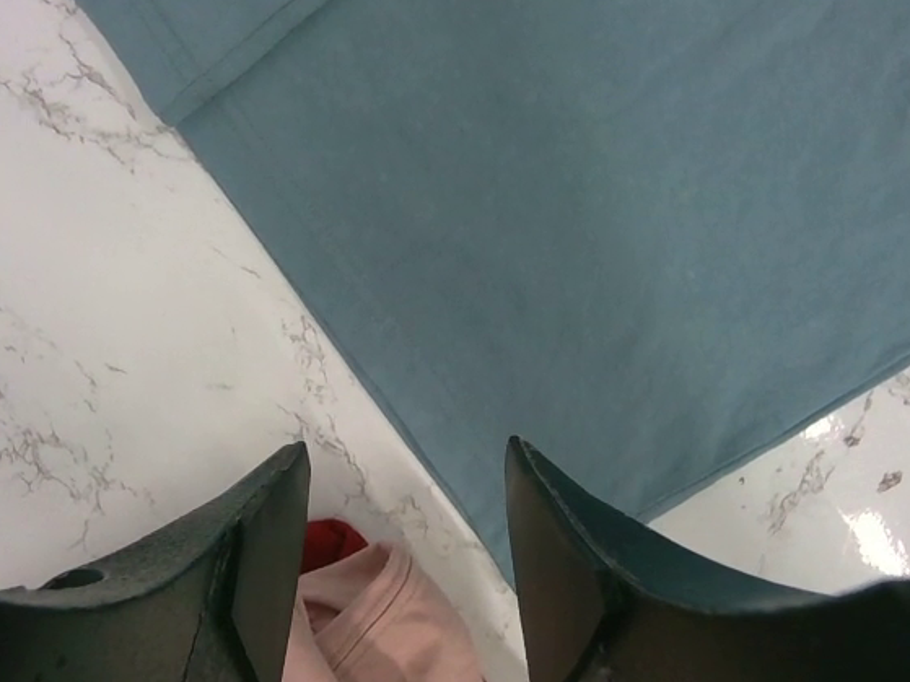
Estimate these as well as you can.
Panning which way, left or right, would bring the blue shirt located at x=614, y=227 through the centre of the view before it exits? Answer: Right
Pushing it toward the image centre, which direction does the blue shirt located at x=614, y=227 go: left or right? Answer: Left
